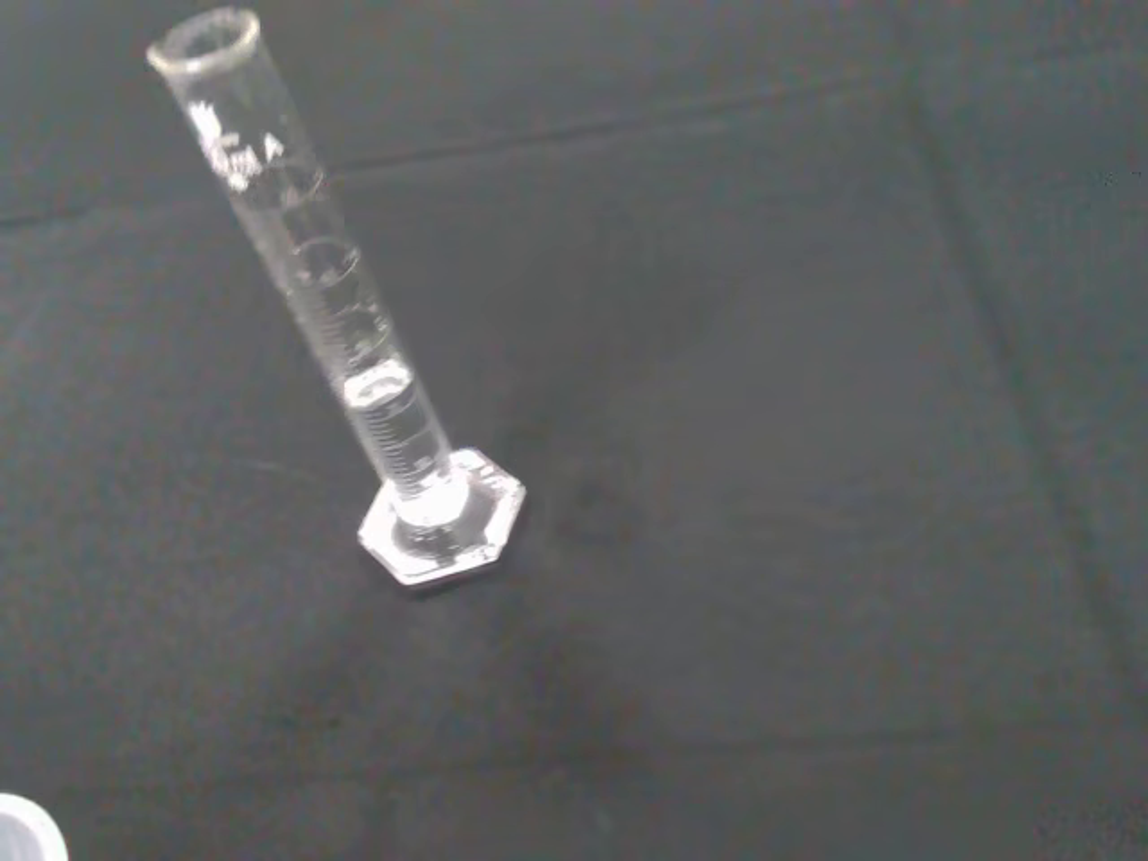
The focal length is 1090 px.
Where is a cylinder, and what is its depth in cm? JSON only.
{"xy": [212, 61], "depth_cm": 26.9}
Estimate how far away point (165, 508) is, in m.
0.446
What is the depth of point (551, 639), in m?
0.367
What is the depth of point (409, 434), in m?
0.367
